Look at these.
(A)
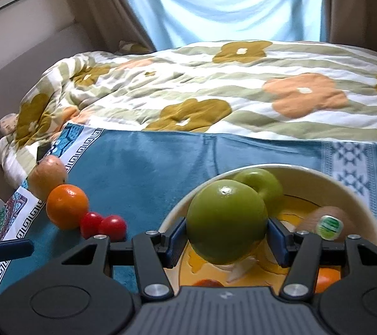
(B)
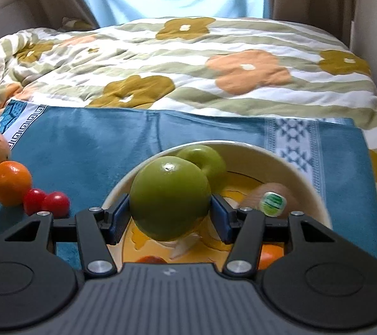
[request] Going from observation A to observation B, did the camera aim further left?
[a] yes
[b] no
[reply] [b]
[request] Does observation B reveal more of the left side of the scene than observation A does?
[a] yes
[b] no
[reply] [b]
